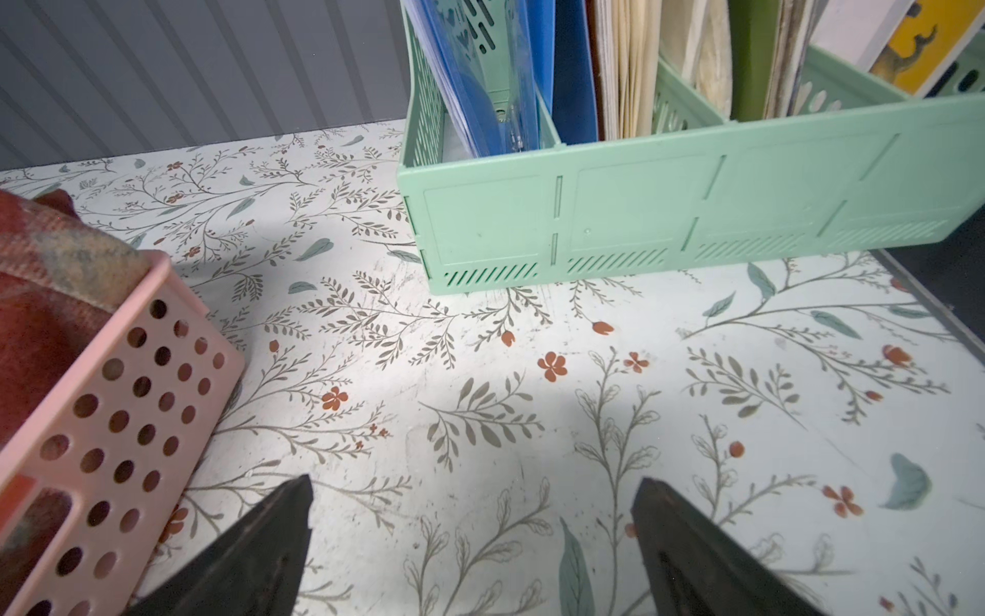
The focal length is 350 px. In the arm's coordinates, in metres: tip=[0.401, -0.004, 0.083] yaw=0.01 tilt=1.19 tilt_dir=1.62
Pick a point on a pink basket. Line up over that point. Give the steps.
Pink basket: at (111, 441)
Spot straight below the gripper: (499, 551)
Offset right in the picture ≈ -0.158 m
Offset up in the picture ≈ 0.028 m
Picture right, in the arm's axes = (cos(yaw), sin(yaw)) = (cos(0.01), sin(0.01)) = (1.000, 0.010)
Picture up, in the arm's axes = (-sin(yaw), cos(yaw)) = (-0.010, 1.000)
Move = offset right * picture right + offset up * picture up = -0.158 * (1.000, 0.010) + 0.028 * (-0.010, 1.000) = (-0.158, 0.026) m
Goal = tip + move = (0.401, -0.004) + (-0.158, 0.026) = (0.243, 0.022) m
Distance to move = sqrt((-0.158)^2 + 0.026^2) = 0.160 m
Lined up already (within 0.02 m)? 0.160 >= 0.02, so no
